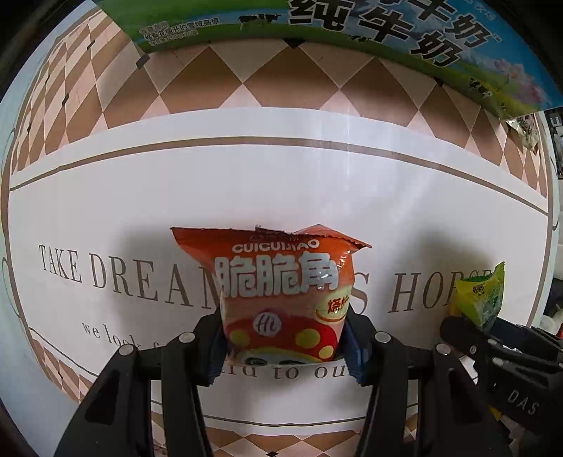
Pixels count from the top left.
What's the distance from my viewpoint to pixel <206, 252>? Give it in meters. 0.075 m
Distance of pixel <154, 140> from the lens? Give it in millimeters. 95 mm
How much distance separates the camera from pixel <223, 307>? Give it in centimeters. 7.7 cm
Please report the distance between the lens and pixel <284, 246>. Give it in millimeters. 75 mm
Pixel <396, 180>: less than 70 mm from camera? nope
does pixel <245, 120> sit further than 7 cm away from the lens yep
